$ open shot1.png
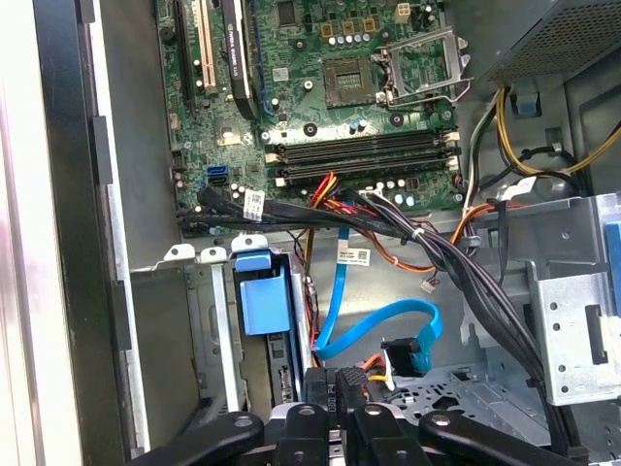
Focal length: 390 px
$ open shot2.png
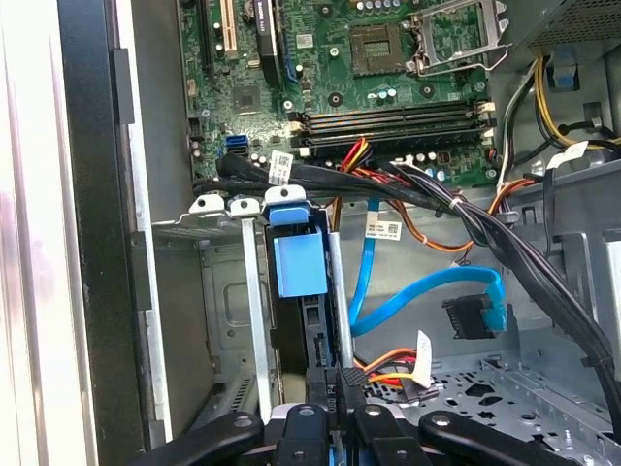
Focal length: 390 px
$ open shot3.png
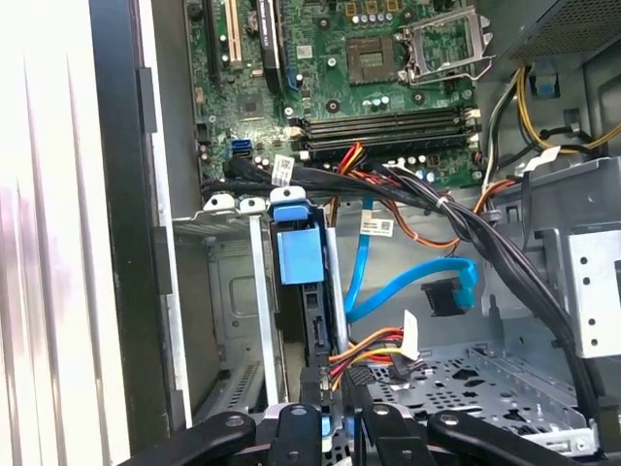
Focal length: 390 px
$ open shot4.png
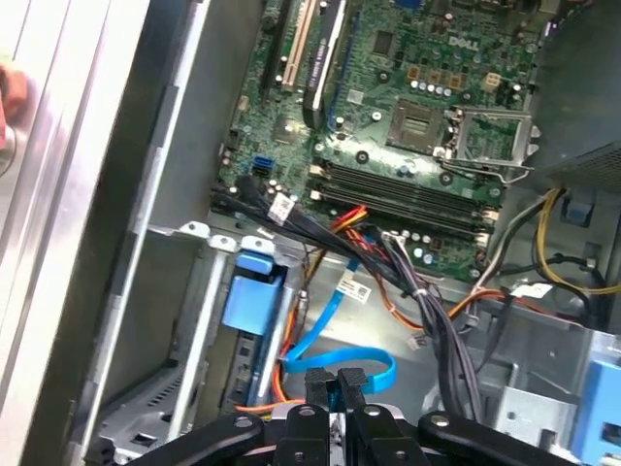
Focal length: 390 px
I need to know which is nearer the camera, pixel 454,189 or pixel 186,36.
Pixel 186,36
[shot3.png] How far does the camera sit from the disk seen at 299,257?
Around 19.0 cm
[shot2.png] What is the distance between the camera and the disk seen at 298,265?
Around 16.6 cm
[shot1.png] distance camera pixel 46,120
Around 16.9 cm
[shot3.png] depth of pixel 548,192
Around 24.6 cm
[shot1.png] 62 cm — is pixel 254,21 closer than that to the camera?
Yes
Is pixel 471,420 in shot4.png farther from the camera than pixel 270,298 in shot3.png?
No
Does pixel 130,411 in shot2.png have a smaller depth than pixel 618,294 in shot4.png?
Yes
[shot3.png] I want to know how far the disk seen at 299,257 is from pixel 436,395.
Around 15.6 cm
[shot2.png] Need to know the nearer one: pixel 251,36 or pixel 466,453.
Pixel 466,453
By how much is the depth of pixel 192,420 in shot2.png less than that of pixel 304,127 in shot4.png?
10.7 cm
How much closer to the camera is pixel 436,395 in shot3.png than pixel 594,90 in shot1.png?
4.8 cm
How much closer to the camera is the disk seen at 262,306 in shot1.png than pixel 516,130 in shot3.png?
15.7 cm
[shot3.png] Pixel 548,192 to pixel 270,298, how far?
Around 19.1 cm
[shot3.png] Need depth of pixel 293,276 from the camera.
Around 18.9 cm
